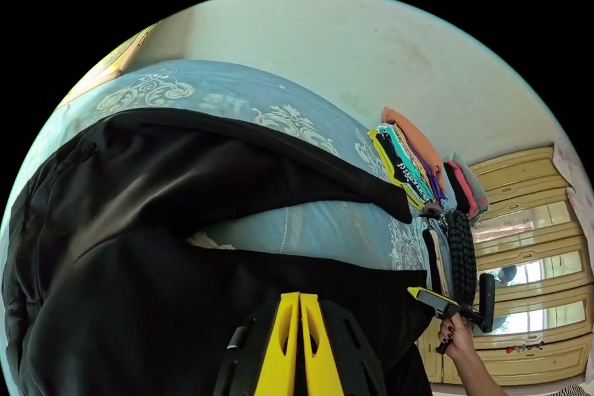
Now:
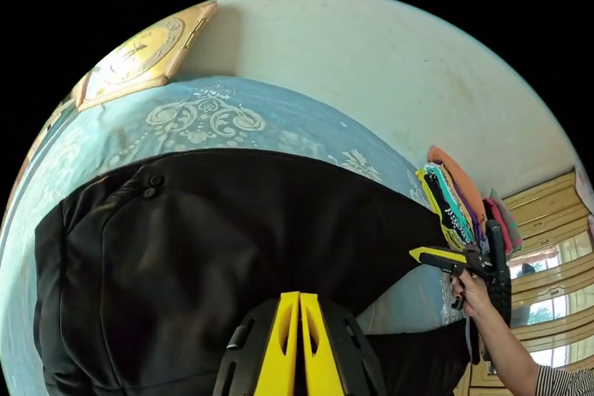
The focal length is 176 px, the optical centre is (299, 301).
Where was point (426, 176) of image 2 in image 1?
[378, 135]
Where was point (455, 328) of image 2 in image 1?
[411, 276]
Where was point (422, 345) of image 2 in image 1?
[361, 279]
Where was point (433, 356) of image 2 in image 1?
[381, 297]
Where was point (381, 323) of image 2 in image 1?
[298, 247]
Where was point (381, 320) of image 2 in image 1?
[298, 244]
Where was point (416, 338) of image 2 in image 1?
[351, 270]
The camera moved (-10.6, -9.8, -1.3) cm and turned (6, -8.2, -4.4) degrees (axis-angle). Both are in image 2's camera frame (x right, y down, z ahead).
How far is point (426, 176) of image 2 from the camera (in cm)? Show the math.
In image 1: (378, 135)
Lens distortion: too large to triangulate
Depth by eye ≈ 61.8 cm
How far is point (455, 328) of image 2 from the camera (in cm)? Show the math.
In image 1: (411, 276)
Lens distortion: too large to triangulate
Depth by eye ≈ 48.5 cm
